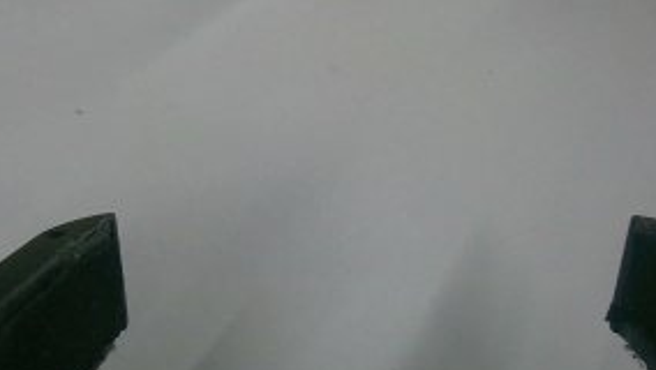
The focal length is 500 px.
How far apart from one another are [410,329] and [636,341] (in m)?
0.06

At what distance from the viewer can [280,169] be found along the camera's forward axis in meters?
0.16

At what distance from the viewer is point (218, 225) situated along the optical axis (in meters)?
0.14

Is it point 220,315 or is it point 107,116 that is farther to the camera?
point 107,116

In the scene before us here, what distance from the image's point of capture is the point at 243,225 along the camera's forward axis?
0.15m

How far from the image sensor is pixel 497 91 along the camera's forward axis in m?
0.20

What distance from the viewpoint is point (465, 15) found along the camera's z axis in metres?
0.22

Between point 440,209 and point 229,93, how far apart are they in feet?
0.27

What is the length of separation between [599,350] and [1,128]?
0.619ft

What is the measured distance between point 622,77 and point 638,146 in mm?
39

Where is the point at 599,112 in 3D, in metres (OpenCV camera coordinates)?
(0.105, -0.028, 0.195)

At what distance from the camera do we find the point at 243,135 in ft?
0.55

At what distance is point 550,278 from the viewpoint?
0.15m

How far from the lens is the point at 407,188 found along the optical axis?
0.16 m

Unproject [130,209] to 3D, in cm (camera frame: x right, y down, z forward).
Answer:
(-5.7, 0.7, 14.5)

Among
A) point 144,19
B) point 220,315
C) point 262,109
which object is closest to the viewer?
point 220,315

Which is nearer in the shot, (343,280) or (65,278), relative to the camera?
(65,278)

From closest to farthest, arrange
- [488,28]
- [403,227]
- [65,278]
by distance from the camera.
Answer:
[65,278] < [403,227] < [488,28]

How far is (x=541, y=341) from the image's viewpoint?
5.33 inches

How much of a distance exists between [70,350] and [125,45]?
5.59 inches

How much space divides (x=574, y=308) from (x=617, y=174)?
0.06 m

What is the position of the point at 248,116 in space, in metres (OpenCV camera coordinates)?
(-0.027, -0.023, 0.172)

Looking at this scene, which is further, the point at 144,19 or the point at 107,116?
the point at 144,19
